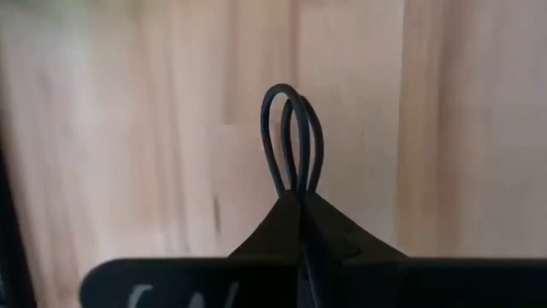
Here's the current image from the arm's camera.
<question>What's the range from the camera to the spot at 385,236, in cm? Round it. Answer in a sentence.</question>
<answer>The range from the camera to the spot at 385,236 is 12 cm.</answer>
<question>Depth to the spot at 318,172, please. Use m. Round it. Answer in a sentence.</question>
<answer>From the lens, the spot at 318,172 is about 0.12 m away.</answer>
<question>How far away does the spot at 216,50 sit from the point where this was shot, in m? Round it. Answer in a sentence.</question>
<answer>From where the picture was taken, the spot at 216,50 is about 0.14 m away.</answer>
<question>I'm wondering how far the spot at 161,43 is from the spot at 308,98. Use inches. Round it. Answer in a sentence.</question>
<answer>The straight-line distance between the spot at 308,98 and the spot at 161,43 is 3 in.</answer>
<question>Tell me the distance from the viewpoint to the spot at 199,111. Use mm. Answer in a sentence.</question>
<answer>Seen from the camera, the spot at 199,111 lies at a depth of 148 mm.</answer>
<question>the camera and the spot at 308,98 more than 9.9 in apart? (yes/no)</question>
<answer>No.</answer>
